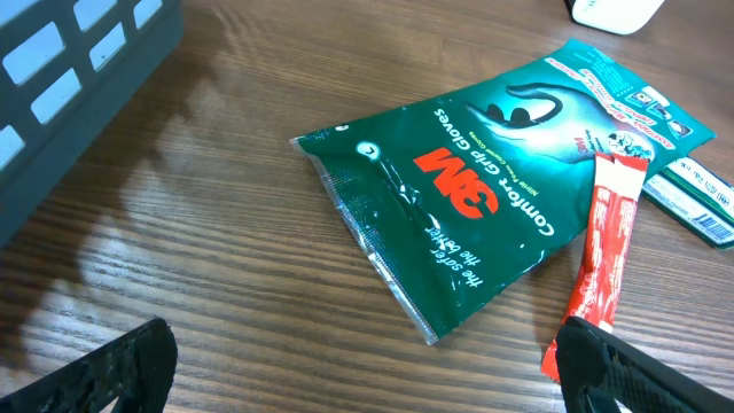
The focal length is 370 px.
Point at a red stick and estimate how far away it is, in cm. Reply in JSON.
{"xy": [602, 258], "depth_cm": 21.2}
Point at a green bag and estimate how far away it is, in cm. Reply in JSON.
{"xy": [483, 196], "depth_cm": 22.3}
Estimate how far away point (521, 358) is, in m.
0.198
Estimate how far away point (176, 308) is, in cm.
17.1
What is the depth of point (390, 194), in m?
0.214
